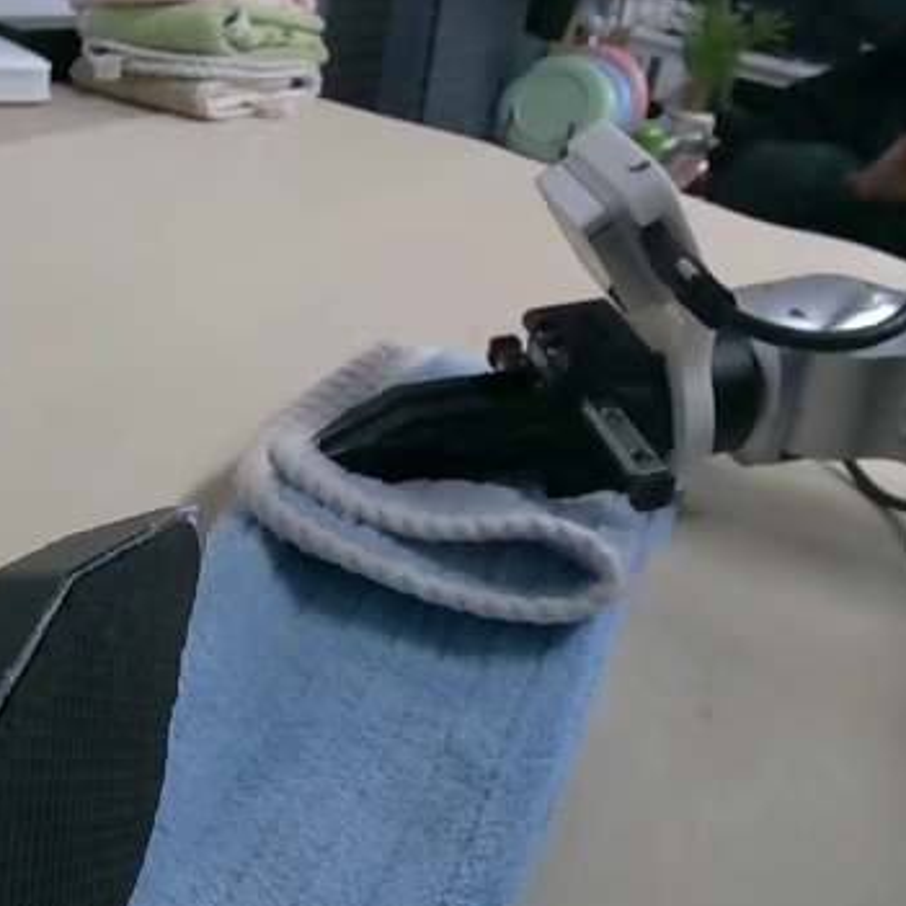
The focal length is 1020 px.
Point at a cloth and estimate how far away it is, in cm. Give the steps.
Position in the image: (215, 29)
Edges: (81, 18), (318, 35)
Size in pixels = √((318 - 81)² + (35 - 18)²) = 238 px
True size ≈ 17.9 cm
Distance from the camera = focal length · true size / size in pixels = 1020 · 17.9 / 238 = 76.7 cm
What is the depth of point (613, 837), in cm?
21.5
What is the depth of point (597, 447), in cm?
28.9
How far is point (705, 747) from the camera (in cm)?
24.5
